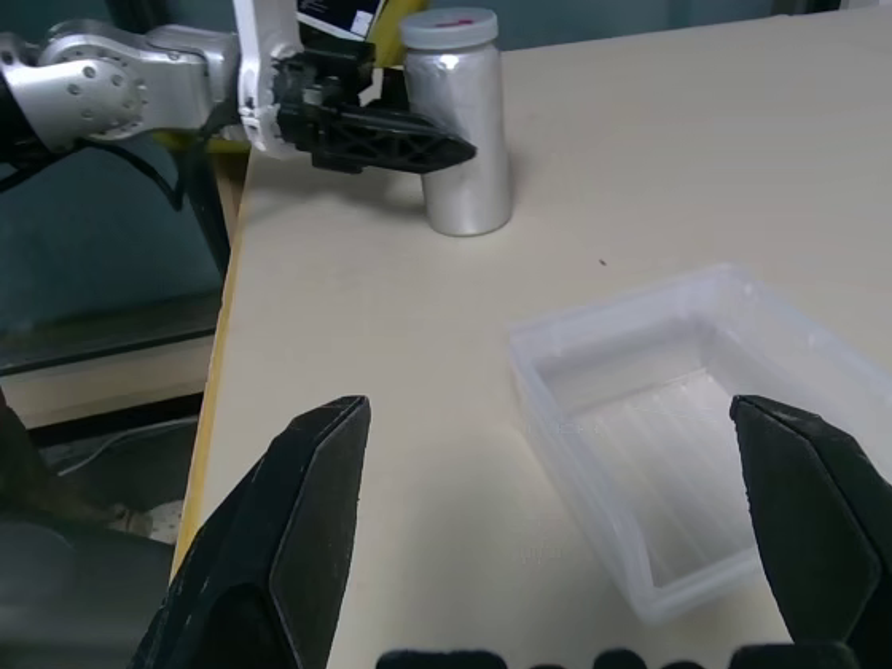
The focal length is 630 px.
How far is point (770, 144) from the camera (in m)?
0.46
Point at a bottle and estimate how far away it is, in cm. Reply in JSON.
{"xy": [451, 64], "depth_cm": 32.4}
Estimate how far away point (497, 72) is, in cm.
34.1
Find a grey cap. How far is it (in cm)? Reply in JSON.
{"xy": [443, 27], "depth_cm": 31.6}
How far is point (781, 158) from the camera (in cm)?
43.9
